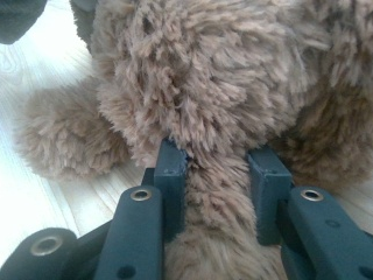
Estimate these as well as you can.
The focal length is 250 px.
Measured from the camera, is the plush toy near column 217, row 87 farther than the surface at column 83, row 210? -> No.
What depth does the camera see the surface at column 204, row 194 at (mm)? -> That's 84 millimetres.
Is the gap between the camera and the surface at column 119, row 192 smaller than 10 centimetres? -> No.
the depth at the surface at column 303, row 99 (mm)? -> It's about 85 millimetres away.
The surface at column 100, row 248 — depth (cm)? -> The camera is 6.5 centimetres from the surface at column 100, row 248.
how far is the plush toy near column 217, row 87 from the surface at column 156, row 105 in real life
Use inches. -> Looks like 0.9 inches.
